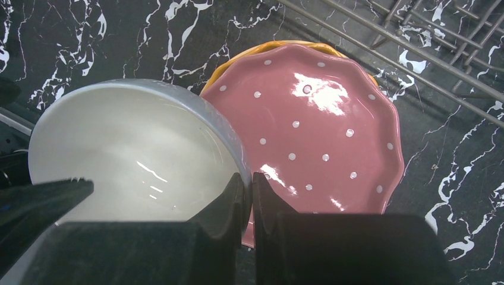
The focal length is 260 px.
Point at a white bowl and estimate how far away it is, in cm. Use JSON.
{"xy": [132, 135], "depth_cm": 16.0}
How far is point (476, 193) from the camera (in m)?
0.275
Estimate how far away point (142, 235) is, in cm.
3.2
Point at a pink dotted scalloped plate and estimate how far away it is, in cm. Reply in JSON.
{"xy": [308, 112], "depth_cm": 23.7}
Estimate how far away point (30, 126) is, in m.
0.345
